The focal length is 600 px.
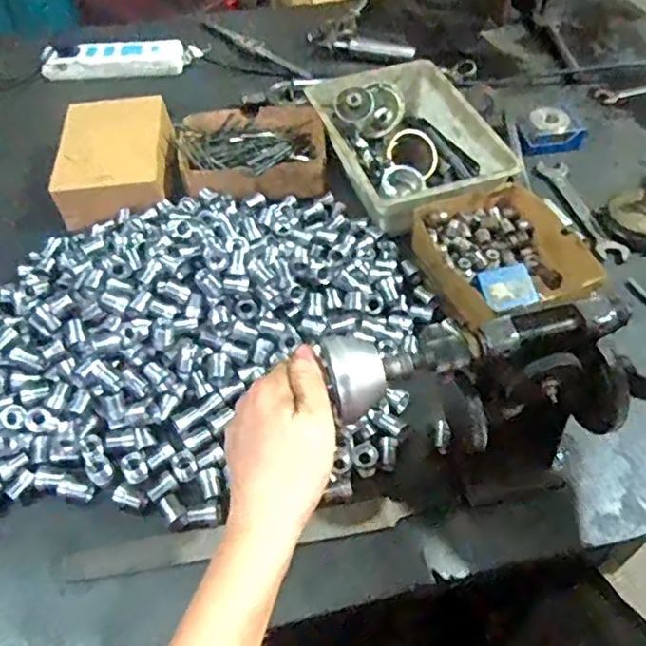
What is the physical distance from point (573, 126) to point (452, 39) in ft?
1.043

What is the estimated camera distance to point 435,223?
0.640 metres

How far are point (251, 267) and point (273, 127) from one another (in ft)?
0.975

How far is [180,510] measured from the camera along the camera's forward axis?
46.6cm

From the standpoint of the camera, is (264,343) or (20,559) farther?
(264,343)

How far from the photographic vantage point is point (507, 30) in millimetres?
1002

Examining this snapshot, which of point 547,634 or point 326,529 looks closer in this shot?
point 326,529

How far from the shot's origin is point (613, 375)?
15.94 inches

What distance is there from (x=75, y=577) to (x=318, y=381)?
0.863 feet

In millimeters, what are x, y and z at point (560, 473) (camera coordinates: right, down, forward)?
(196, 124, 499)

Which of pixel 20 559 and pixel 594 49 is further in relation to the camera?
pixel 594 49

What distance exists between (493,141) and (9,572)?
62.5 cm

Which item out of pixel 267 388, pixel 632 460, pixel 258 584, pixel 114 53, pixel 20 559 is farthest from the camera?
pixel 114 53

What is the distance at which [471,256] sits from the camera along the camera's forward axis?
63.2cm

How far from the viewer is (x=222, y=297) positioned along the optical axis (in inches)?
21.85

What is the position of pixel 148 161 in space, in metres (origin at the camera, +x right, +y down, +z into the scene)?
(-0.200, -0.186, 0.694)

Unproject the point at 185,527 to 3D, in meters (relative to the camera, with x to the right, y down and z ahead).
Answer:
(-0.106, 0.157, 0.464)

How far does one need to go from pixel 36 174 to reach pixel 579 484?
73.8 centimetres

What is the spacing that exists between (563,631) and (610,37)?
0.892m

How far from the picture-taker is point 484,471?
19.57 inches

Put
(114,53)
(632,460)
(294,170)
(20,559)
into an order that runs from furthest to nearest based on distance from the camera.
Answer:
(114,53)
(294,170)
(632,460)
(20,559)

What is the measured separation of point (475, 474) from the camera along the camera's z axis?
0.496 metres

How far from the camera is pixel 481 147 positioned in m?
0.698
